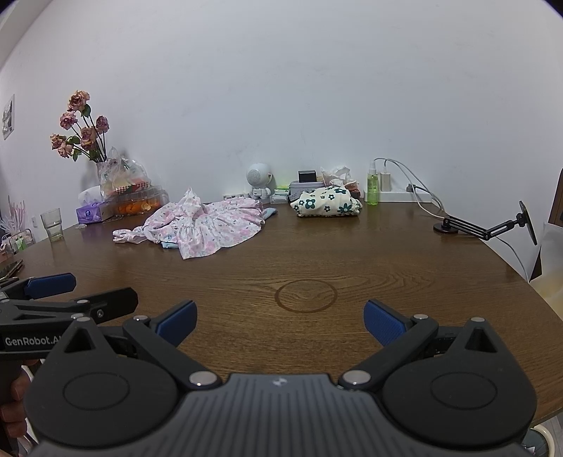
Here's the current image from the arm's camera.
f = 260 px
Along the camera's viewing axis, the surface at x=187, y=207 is 59.3 centimeters out.
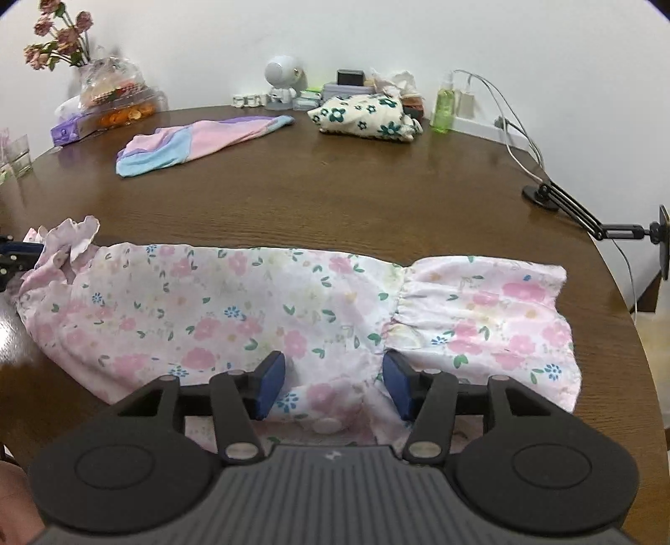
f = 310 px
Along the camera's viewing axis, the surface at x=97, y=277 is 16.8 centimeters out.
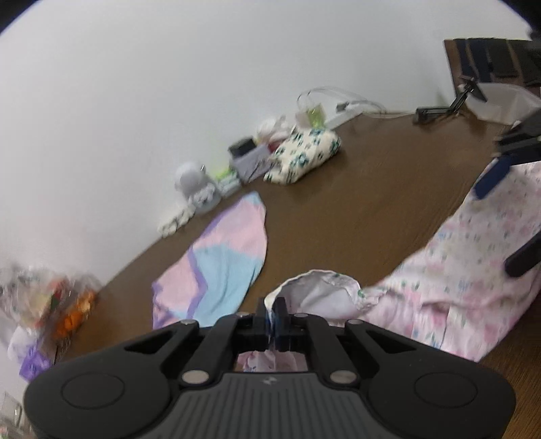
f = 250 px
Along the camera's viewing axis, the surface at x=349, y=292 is 14.9 centimeters out.
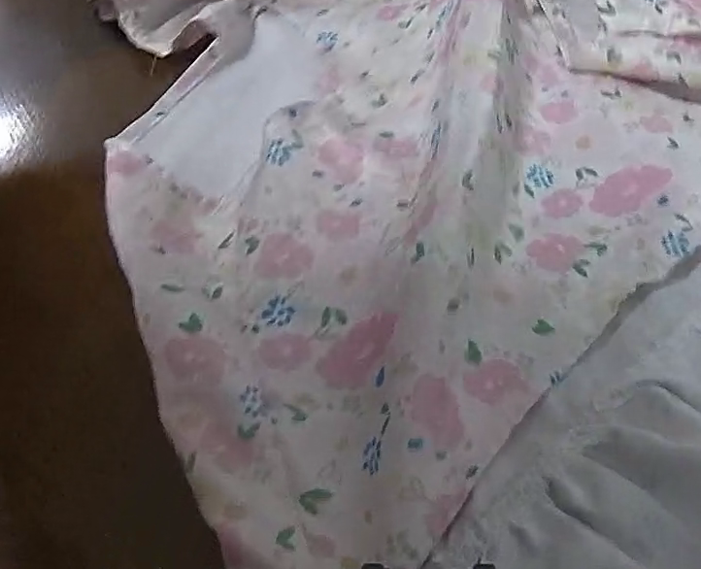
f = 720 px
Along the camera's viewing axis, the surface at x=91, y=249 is 26.1 centimeters out.
